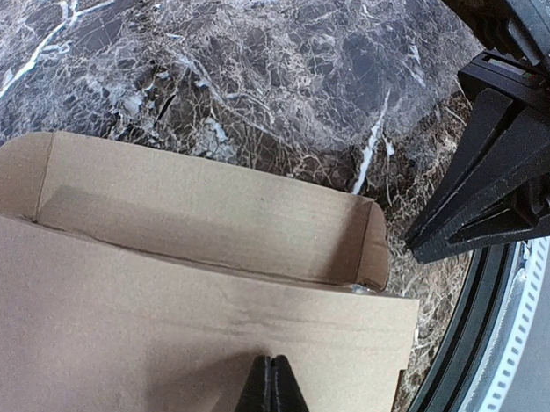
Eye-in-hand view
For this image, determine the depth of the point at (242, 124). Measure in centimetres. 16.0
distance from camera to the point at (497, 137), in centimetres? 9.8
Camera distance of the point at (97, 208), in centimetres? 12.8
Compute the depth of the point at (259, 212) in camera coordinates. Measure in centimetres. 14.6
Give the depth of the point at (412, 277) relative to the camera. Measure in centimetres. 17.3
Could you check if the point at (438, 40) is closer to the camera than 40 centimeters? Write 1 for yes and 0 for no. 1
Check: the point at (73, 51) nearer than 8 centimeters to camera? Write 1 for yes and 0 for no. 0
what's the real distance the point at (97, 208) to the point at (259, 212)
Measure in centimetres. 8.0
